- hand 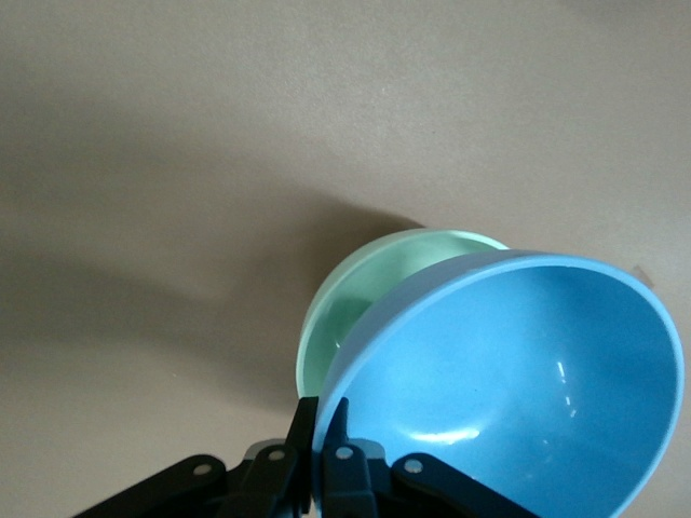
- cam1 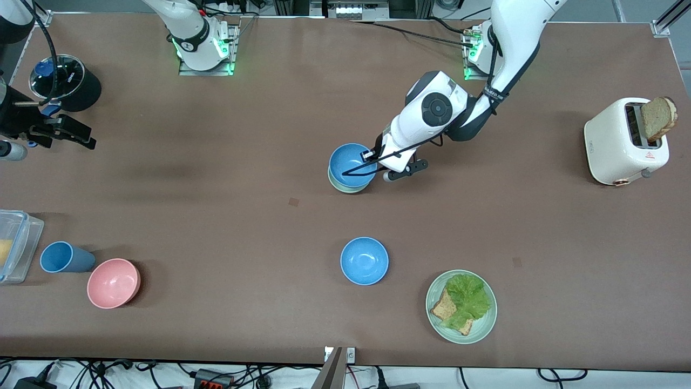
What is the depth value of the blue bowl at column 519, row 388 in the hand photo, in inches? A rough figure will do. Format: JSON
{"answer_in": 7}
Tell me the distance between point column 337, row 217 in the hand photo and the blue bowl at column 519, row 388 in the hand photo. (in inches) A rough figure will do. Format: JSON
{"answer_in": 5}
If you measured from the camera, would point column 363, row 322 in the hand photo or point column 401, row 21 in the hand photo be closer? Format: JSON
{"answer": "point column 363, row 322 in the hand photo"}
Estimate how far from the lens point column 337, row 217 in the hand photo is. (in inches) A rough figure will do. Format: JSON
{"answer_in": 9}
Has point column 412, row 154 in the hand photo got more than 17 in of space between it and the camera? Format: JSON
{"answer": false}
